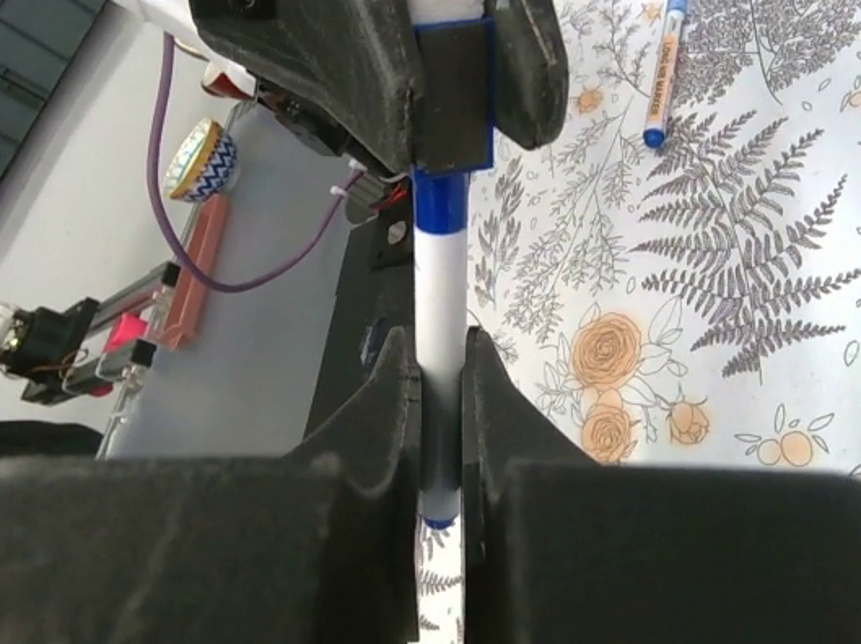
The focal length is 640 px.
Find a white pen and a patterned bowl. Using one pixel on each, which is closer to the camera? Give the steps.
White pen: at (677, 2), depth ≈ 37.4 cm
Patterned bowl: at (201, 171), depth ≈ 79.2 cm
Compare the depths: 37.4 < 79.2
Closer: white pen
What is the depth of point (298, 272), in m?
0.598
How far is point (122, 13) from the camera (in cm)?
241.3
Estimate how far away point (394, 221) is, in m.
0.500
